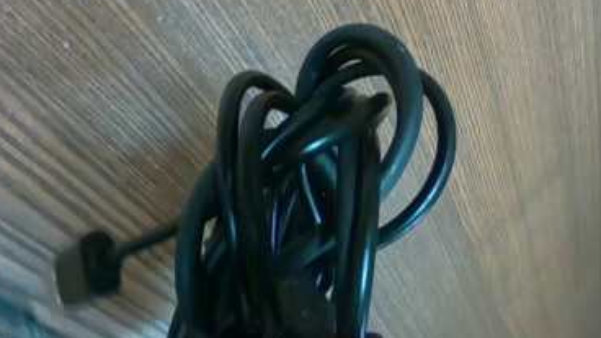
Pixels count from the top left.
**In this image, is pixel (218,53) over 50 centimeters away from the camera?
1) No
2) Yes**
1) No

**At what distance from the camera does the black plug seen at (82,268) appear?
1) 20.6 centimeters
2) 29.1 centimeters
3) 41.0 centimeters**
1) 20.6 centimeters

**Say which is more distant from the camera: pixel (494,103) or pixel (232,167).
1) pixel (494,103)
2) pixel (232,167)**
1) pixel (494,103)

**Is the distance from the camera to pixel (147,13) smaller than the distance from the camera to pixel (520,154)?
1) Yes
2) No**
1) Yes

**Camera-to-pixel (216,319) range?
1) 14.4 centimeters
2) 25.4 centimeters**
1) 14.4 centimeters

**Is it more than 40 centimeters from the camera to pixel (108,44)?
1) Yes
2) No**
2) No

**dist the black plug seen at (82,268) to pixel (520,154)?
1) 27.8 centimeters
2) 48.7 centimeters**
1) 27.8 centimeters

